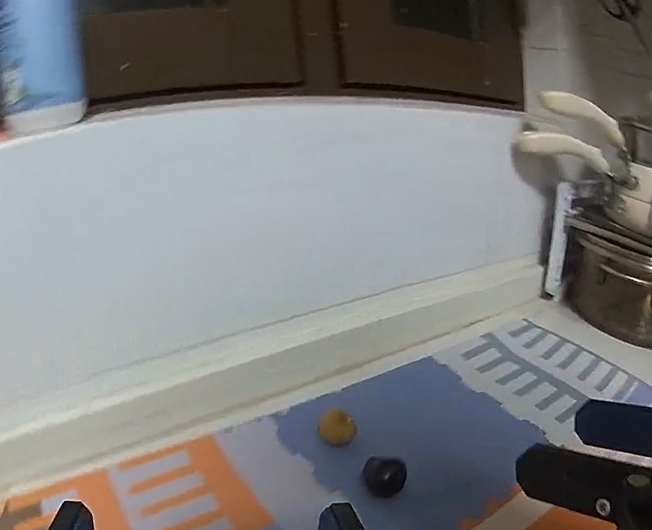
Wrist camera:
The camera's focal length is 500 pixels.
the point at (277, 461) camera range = 13.5 in
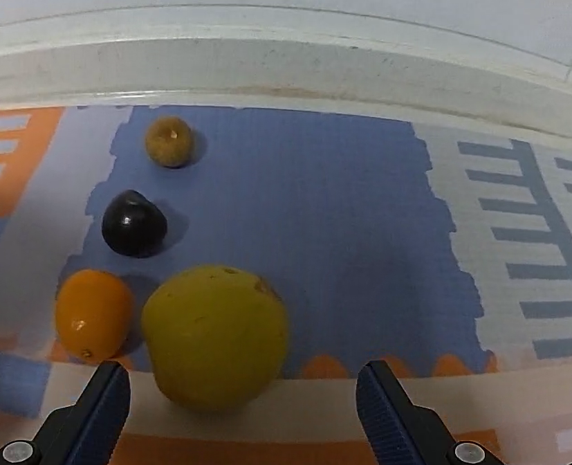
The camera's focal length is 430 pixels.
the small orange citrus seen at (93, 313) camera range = 5.4 in
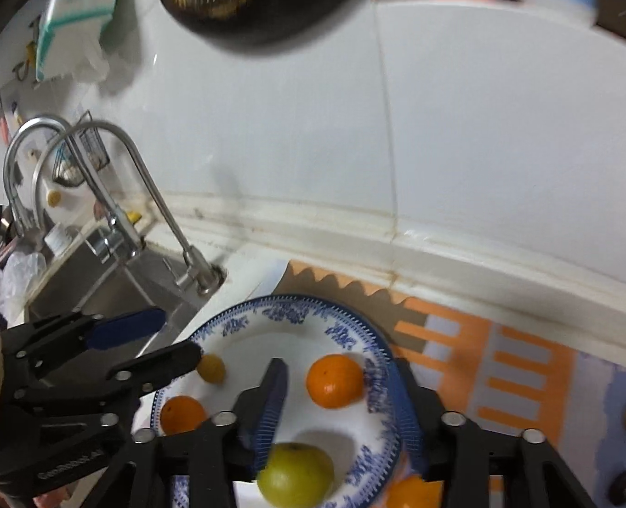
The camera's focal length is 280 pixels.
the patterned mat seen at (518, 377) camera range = 6.3 in
